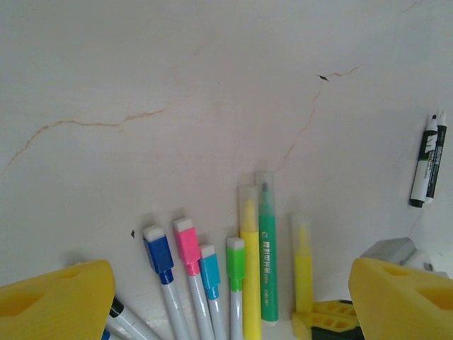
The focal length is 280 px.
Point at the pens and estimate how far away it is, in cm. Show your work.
Location: (267, 248)
Edge pixels: (264, 172), (270, 322)
Size in pixels = sqrt((270 - 264)^2 + (322 - 172)^2) = 150 px
Physical size: about 12.8 cm
Depth = focal length * physical size / size in pixels = 280 * 12.8 / 150 = 23.9 cm
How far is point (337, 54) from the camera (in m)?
0.278
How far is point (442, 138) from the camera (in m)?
0.390
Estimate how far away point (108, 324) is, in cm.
17.1
